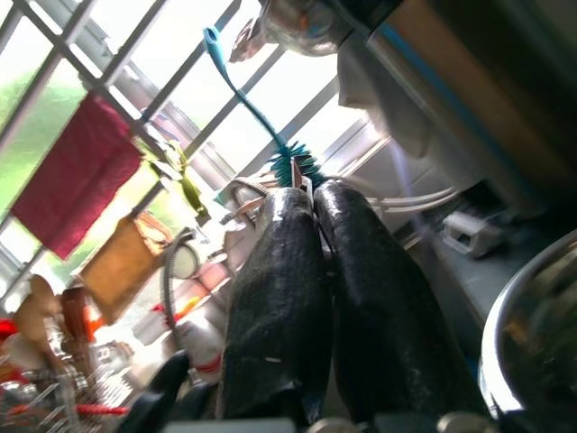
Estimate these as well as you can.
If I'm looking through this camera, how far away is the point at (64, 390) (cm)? 68.2
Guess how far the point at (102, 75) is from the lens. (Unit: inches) 25.2
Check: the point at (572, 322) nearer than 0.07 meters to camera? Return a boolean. false
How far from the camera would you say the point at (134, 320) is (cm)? 74.7
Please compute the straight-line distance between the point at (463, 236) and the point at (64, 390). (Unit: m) 0.759
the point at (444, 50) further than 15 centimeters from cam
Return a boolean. true
